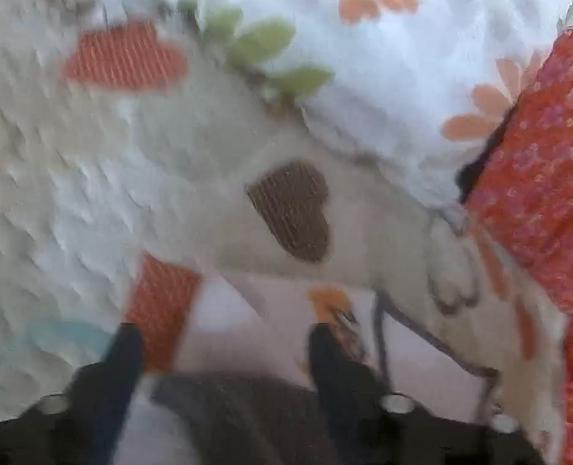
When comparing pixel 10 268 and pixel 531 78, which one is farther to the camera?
pixel 531 78

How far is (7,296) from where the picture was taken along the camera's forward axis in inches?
5.06

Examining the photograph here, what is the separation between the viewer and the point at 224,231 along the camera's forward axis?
0.713 ft

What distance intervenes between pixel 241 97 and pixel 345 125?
0.302ft

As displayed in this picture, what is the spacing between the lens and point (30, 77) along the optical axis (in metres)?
0.17

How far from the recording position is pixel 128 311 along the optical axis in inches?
6.47

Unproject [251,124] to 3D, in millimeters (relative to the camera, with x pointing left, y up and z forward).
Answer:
(24, 78, 264)

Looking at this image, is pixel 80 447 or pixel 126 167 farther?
pixel 126 167

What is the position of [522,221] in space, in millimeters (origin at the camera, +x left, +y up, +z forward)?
(-357, 16, 485)

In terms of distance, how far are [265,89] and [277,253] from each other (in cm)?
13.5

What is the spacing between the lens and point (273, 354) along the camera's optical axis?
0.617 feet

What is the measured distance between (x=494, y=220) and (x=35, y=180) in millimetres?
558

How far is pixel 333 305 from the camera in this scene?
23.9 cm

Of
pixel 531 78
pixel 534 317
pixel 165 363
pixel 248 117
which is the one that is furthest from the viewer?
pixel 534 317

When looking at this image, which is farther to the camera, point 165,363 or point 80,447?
point 165,363

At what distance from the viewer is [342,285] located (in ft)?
0.84

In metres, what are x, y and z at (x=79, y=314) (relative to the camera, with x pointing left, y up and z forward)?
(0.092, -0.038, 0.148)

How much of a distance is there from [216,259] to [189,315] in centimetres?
3.8

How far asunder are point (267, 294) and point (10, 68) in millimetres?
208

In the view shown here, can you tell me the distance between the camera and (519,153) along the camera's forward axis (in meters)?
0.41

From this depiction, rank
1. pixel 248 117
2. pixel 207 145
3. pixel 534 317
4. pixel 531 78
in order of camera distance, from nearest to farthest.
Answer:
pixel 207 145, pixel 248 117, pixel 531 78, pixel 534 317

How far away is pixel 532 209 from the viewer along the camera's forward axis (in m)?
0.46

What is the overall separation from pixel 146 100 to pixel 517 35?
1.036ft
